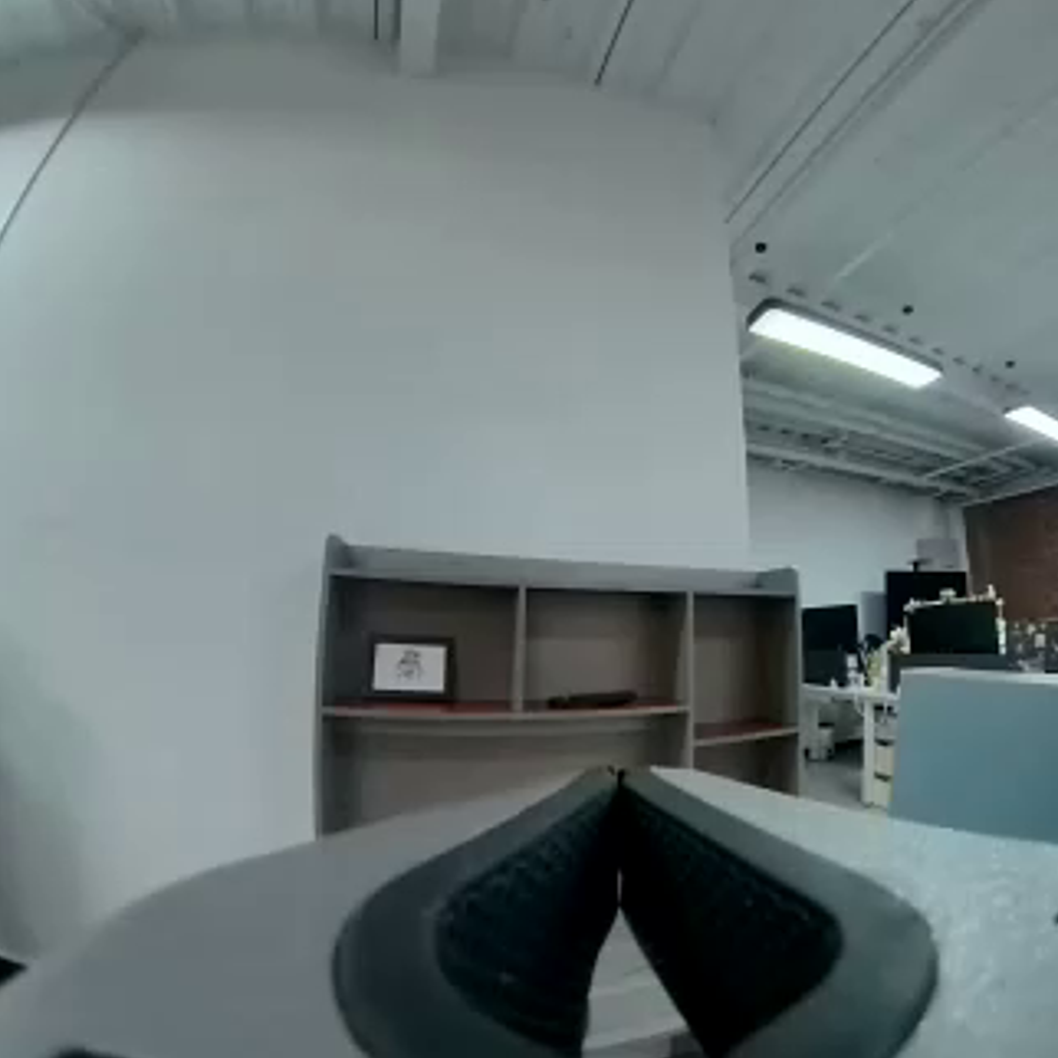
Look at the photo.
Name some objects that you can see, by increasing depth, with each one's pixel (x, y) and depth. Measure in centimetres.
1. framed picture: [399, 668], 79.4 cm
2. gray wooden shelf: [563, 668], 90.8 cm
3. black computer monitor: [964, 625], 231.0 cm
4. black computer monitor: [823, 629], 356.3 cm
5. black computer monitor: [901, 589], 408.6 cm

